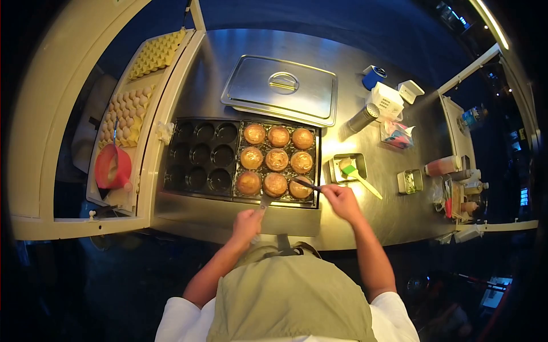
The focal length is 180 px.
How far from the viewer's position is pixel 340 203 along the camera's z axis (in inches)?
16.67

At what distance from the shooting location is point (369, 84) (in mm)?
669

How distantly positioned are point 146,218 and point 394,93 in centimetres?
115.3

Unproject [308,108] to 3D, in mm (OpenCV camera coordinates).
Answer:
(117, -244, 612)

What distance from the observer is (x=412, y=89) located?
0.658 metres

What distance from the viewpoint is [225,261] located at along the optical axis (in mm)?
387

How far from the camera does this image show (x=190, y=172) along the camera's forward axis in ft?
1.908

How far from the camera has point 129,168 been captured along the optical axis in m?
0.491

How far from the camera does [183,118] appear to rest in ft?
2.003

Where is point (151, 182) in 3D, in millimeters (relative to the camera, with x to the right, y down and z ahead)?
(-489, 33, 559)

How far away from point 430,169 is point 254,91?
896 millimetres

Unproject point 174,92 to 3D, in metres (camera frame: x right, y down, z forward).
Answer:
(-0.457, -0.369, 0.626)

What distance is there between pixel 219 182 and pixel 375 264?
54.9 centimetres

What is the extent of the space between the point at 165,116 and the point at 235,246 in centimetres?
59.3

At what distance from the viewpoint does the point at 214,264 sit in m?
0.382

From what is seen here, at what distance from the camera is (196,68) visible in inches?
29.35

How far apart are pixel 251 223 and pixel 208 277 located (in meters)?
0.187
